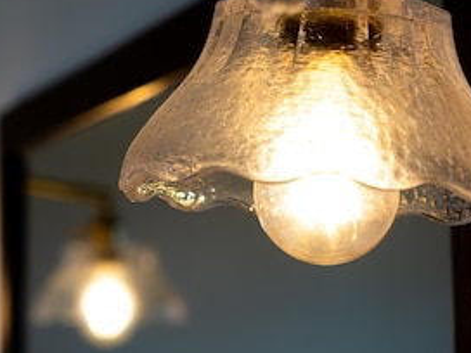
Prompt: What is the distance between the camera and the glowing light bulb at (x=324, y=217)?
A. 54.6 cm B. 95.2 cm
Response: B

